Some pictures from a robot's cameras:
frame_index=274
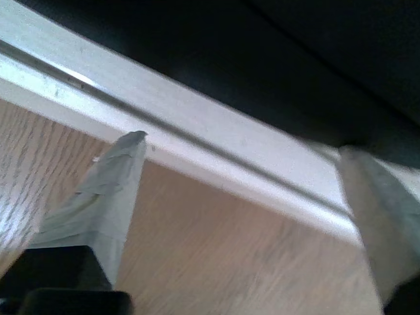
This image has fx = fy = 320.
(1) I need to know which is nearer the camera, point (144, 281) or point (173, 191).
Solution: point (173, 191)
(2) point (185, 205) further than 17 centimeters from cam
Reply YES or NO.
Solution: YES
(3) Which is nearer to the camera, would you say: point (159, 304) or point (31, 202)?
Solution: point (31, 202)
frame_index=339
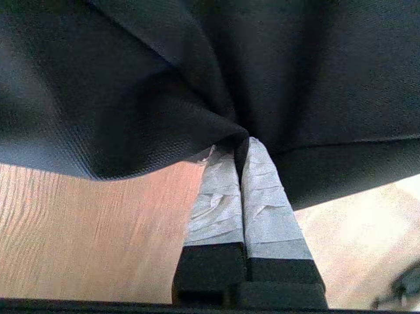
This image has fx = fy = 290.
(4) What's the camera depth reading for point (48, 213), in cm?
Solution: around 42.5 centimeters
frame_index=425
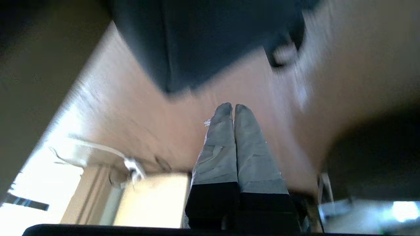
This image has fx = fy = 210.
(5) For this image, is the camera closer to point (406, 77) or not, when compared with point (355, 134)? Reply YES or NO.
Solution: YES
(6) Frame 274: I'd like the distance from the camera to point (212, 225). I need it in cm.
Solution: around 40.3 centimeters
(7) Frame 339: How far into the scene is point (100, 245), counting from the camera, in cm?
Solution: around 50.4 centimeters
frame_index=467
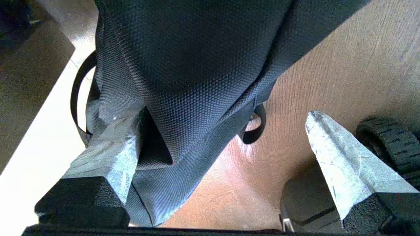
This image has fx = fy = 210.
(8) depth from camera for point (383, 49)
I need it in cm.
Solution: around 37.1 centimeters
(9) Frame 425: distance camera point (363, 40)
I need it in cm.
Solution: around 38.8 centimeters
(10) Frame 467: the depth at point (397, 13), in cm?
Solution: around 32.5 centimeters
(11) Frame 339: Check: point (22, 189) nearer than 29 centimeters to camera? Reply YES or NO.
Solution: NO
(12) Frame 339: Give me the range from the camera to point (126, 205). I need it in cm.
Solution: around 48.5 centimeters
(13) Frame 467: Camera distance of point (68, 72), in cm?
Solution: around 31.9 centimeters
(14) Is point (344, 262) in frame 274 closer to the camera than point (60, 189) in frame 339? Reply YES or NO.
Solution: NO
